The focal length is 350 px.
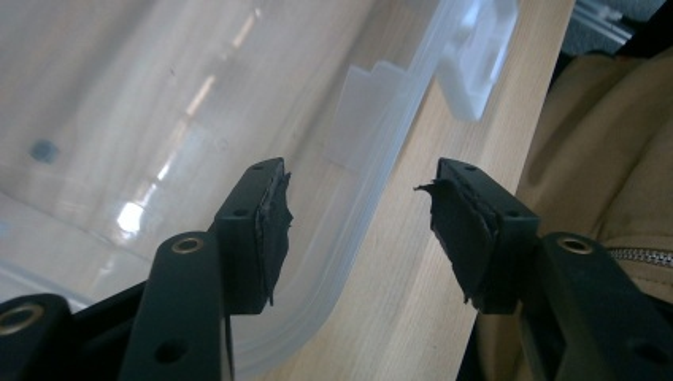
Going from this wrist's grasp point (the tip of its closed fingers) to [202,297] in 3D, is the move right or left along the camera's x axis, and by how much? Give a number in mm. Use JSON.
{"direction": "left", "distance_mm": 33}

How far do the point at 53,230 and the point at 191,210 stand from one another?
6.8 centimetres

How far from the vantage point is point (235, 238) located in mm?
77

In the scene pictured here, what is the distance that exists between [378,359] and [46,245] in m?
0.179

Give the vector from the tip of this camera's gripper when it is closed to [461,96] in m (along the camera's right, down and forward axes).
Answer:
(0.043, -0.047, 0.032)

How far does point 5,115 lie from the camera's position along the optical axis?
182 mm

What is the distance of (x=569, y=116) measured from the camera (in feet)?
0.876

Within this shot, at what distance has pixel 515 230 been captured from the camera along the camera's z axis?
0.076 metres

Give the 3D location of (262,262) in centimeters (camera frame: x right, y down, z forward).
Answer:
(-1.7, 1.7, 8.0)

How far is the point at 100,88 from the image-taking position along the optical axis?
7.51 inches

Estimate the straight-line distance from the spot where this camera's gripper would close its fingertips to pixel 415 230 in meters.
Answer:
0.094

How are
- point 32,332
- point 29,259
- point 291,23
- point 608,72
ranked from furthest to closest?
point 608,72, point 291,23, point 29,259, point 32,332

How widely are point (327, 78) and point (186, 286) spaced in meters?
0.173

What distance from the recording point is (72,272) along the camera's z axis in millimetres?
171

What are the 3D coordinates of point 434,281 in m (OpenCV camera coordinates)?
(0.055, 0.052, 0.195)

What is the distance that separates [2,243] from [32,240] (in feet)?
0.042

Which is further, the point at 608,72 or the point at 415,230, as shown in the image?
the point at 608,72

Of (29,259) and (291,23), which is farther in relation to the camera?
(291,23)

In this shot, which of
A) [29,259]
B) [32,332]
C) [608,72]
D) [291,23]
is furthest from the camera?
[608,72]

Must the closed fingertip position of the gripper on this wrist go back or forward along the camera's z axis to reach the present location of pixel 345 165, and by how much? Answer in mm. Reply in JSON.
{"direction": "forward", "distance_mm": 87}

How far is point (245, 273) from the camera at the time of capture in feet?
0.259

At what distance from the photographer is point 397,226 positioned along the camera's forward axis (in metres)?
0.199

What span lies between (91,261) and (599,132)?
0.332 m

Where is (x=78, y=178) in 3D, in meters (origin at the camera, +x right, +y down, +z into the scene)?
(-0.136, -0.006, 0.180)

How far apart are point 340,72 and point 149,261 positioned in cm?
15.2

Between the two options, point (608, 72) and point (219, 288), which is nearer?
point (219, 288)

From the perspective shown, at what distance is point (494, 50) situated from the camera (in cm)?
16.6
